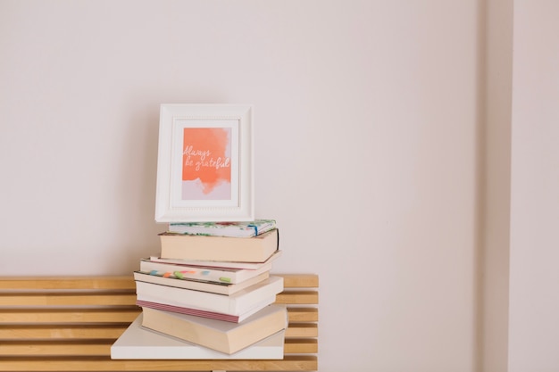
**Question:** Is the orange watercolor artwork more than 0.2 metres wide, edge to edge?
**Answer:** no

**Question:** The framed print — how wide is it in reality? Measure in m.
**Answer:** 0.186 metres

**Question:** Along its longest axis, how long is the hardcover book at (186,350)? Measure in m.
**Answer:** 0.291 metres

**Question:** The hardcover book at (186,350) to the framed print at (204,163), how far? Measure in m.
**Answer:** 0.350 metres

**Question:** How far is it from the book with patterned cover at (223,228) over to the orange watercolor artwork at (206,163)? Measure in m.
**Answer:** 0.147 metres

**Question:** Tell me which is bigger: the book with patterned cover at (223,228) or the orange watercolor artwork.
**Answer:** the book with patterned cover

